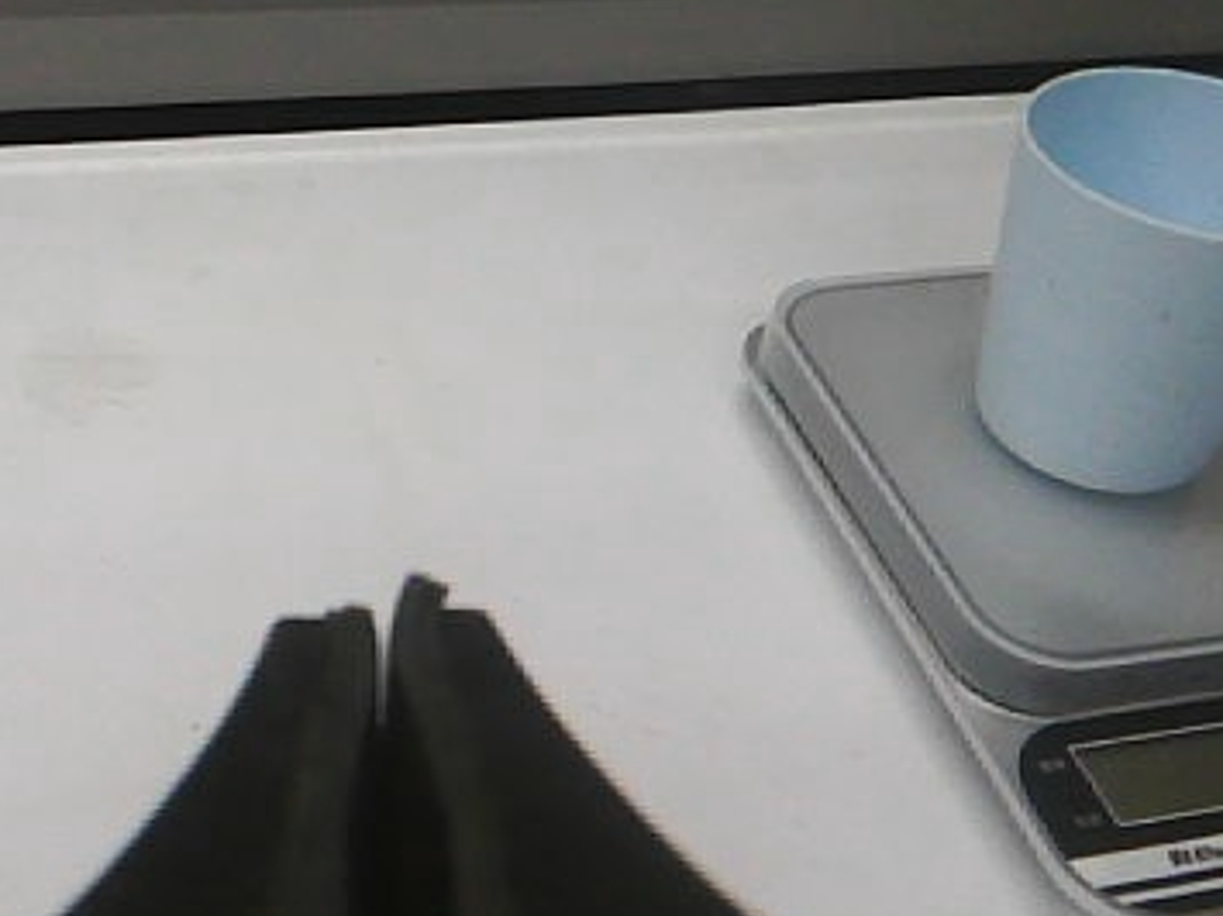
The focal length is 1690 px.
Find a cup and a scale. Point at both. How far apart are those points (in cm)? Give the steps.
Cup: at (1159, 290), depth ≈ 36.8 cm
Scale: at (1207, 683), depth ≈ 38.2 cm
Difference across the image ≈ 8.9 cm
Depth difference = 38.2 - 36.8 = 1.4 cm
Distance = √(difference across the image² + depth difference²) = √(8.9² + 1.4²) = 9.0 cm
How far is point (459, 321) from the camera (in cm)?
52.1
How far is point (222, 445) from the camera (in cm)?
47.1
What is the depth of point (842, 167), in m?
0.606
